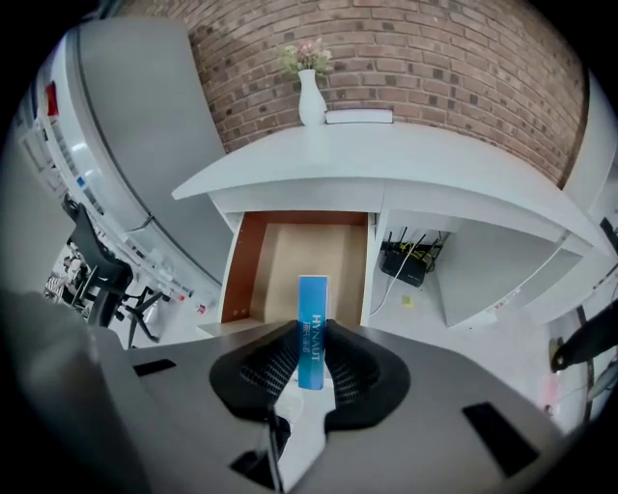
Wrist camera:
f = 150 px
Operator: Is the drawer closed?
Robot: No, it's open.
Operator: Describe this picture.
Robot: A gripper holds a blue box in front of an open, empty drawer in a white desk, with a vase of flowers on top and a brick wall behind.
Operator: Which is farther out, the point at (386, 202) or the point at (268, 247)?
Robot: The point at (268, 247).
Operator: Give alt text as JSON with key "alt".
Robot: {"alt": "Gripper holding a blue box over an open drawer in a white desk by a brick wall"}
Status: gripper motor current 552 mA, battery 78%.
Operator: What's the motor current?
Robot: 552 mA
